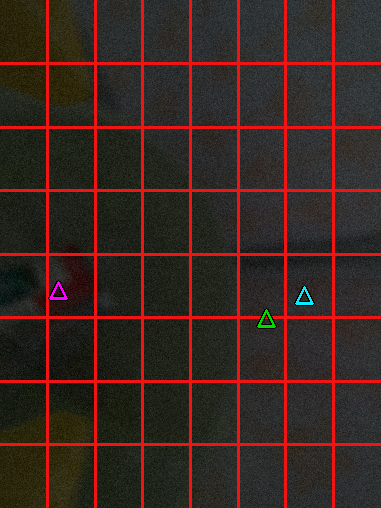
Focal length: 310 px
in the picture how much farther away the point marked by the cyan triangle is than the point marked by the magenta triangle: The depth gap between the point marked by the magenta triangle and the farther point marked by the cyan triangle is 4.5 inches.
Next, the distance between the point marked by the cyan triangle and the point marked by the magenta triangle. The direct distance between the point marked by the cyan triangle and the point marked by the magenta triangle works out to 11.4 inches.
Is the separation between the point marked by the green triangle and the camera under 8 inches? no
